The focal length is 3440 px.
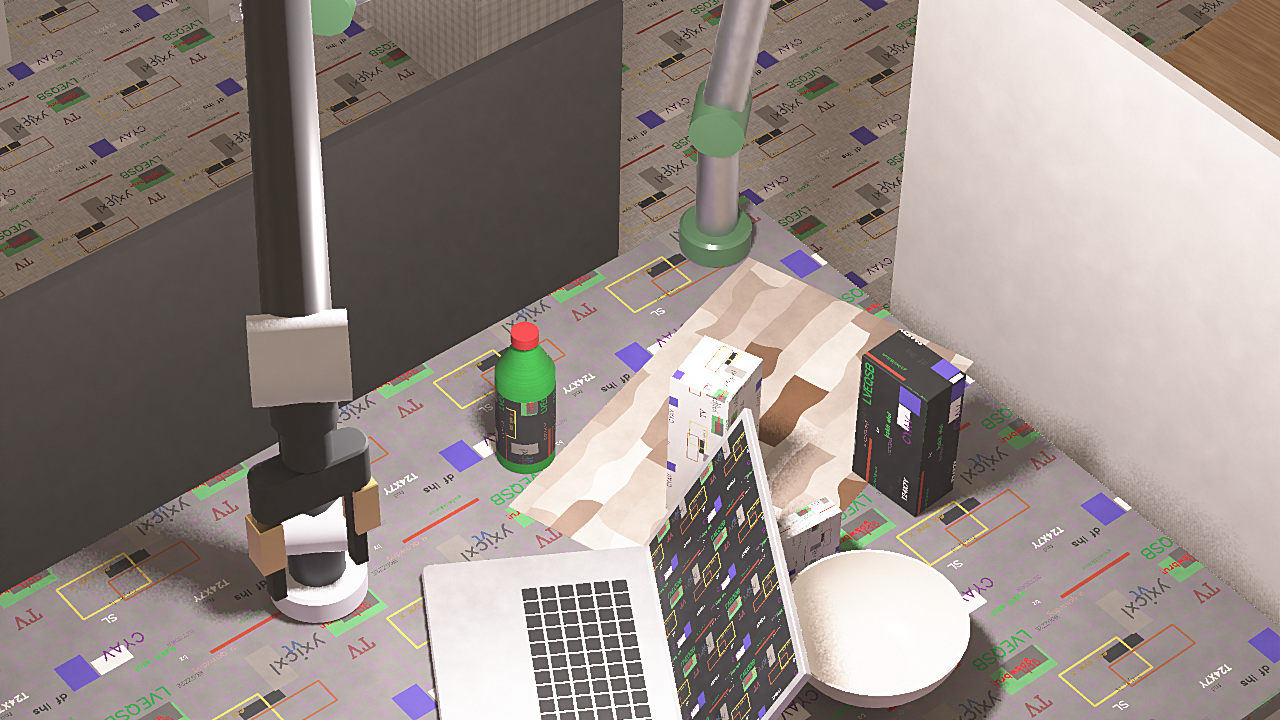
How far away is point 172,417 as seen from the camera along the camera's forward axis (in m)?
4.00

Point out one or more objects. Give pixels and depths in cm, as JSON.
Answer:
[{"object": "bowl", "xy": [879, 627], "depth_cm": 358.8}, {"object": "box", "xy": [908, 422], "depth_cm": 362.7}]

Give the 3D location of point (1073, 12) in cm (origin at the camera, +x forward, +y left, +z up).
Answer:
(389.5, -49.0, 39.3)

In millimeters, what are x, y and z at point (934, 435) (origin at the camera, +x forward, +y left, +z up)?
(3636, -311, -80)

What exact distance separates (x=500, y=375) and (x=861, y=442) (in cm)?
39.7

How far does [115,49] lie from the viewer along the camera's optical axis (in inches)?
210.56

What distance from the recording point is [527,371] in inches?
143.60

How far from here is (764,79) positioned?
5.33 meters

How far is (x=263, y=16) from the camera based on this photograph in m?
3.06

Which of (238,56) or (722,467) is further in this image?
(238,56)

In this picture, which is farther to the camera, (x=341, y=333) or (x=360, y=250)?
(x=360, y=250)

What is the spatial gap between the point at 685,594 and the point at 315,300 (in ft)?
2.39

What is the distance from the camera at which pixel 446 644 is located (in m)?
3.55

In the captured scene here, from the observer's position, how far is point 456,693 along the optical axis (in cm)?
350.7

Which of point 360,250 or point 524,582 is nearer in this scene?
point 524,582

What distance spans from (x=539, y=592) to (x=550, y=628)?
52 millimetres

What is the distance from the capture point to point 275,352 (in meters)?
2.92

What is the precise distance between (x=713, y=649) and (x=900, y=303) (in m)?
1.09
